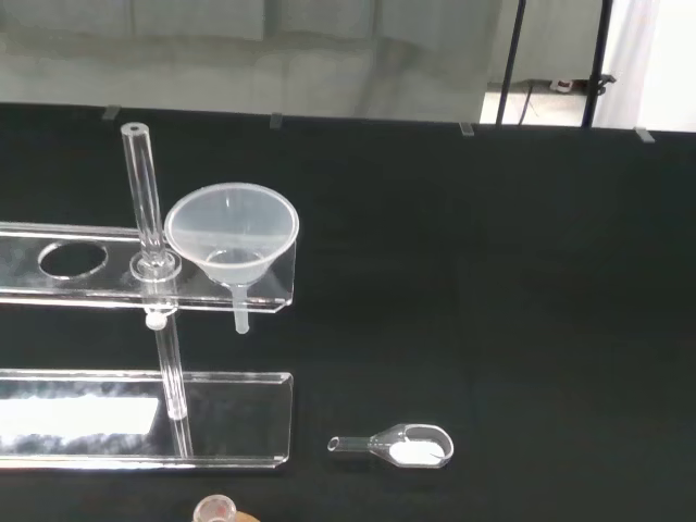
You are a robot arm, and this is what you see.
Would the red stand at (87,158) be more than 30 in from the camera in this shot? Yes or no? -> I don't see a red stand.
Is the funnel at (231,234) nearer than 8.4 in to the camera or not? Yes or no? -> No.
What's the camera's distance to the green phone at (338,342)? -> I can't spot any green phone.
